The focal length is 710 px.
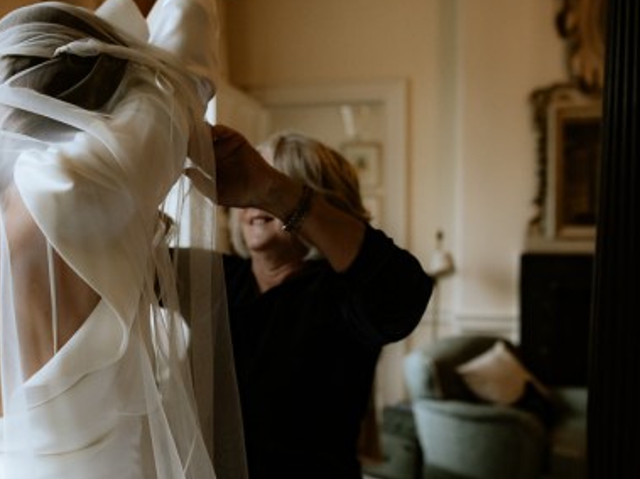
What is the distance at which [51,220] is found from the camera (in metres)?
0.64

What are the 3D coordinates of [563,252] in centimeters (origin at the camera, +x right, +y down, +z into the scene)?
(150, 8, 457)

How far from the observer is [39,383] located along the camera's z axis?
703mm

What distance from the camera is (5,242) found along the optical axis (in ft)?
2.23

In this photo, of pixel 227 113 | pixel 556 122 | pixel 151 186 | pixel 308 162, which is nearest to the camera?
pixel 151 186

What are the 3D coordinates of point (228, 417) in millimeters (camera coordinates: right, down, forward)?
(-112, 219, 859)

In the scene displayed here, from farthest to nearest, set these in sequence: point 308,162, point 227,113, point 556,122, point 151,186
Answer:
point 556,122
point 227,113
point 308,162
point 151,186

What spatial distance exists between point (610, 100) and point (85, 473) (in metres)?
0.91

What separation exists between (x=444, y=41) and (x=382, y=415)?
2485 millimetres

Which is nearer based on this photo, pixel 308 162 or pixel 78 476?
pixel 78 476

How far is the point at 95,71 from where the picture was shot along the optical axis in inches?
29.0

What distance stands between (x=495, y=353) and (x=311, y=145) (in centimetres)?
304

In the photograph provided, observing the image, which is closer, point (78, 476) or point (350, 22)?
point (78, 476)

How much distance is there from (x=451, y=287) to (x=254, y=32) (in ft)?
7.32

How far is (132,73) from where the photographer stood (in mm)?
751

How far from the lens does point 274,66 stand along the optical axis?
5023mm

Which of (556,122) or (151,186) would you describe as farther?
(556,122)

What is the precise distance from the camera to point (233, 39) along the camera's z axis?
5066mm

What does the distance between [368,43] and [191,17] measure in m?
4.24

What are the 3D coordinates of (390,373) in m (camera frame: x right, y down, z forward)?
(0.48, 0.91, 4.86)

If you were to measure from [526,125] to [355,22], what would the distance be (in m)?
1.33

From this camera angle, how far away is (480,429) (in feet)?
11.4

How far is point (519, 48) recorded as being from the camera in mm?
4677
